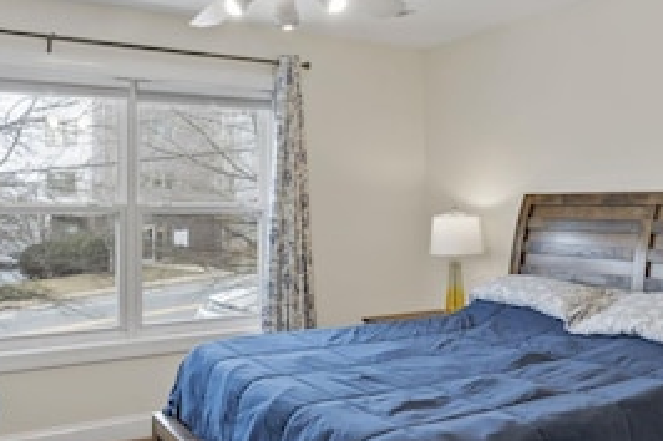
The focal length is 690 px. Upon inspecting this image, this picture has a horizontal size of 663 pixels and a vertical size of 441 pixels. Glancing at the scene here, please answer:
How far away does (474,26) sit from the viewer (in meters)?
4.45

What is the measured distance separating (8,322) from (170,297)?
3.08ft

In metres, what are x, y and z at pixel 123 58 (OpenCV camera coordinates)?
(-1.21, -0.94, 3.94)

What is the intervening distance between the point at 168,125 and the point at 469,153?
203 centimetres

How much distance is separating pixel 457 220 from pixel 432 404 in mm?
2419

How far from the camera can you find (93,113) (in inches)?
158

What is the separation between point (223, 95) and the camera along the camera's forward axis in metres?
4.35

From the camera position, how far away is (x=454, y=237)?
174 inches

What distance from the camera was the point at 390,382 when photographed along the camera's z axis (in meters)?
2.43

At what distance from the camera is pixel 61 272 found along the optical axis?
12.9 ft

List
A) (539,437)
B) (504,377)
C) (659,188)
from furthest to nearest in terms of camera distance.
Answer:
(659,188) → (504,377) → (539,437)

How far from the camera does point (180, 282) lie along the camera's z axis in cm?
434

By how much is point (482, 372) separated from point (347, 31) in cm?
270

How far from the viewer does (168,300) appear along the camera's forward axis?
4293 mm

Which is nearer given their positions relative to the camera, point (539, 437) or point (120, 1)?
point (539, 437)

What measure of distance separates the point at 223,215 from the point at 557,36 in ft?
7.63

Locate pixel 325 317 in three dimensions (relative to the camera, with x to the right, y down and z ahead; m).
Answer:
(-0.05, 0.66, 4.72)

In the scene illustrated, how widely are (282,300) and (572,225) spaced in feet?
5.76

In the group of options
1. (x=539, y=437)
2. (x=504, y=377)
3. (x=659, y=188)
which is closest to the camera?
(x=539, y=437)

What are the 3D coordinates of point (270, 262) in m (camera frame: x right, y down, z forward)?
(-0.39, 0.26, 4.31)

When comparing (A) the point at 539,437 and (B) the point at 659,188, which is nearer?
(A) the point at 539,437

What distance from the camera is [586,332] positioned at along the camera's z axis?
3086 millimetres

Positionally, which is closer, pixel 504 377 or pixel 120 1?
pixel 504 377
